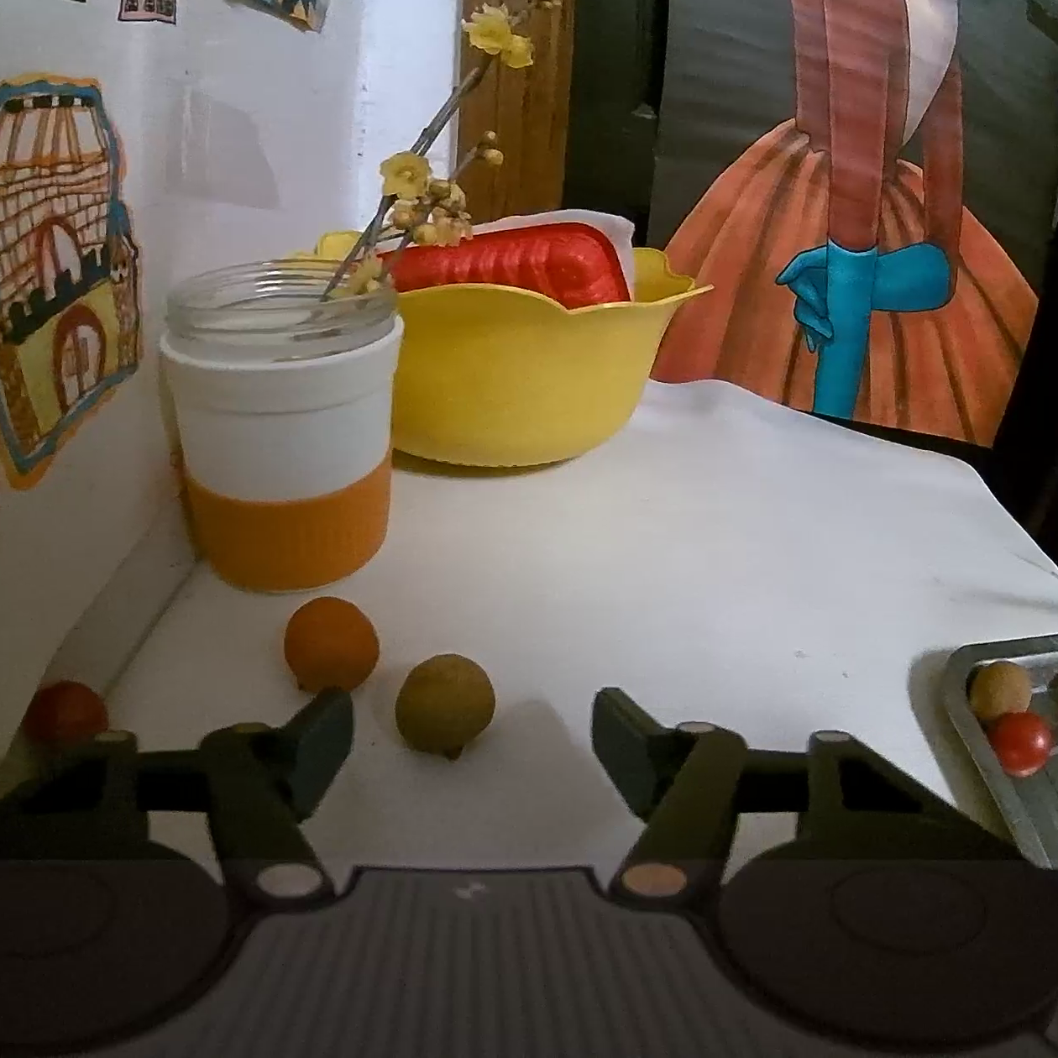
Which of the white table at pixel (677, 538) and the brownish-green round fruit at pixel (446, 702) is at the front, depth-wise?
The closer one is the brownish-green round fruit.
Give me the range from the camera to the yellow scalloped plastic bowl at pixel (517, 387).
Maybe 25.2 centimeters.
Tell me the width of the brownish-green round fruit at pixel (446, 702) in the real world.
Probably around 3.0 centimeters.
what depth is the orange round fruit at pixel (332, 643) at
Roughly 17.9 centimeters from the viewpoint.
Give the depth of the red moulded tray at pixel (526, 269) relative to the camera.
Somewhere near 26.0 centimeters.
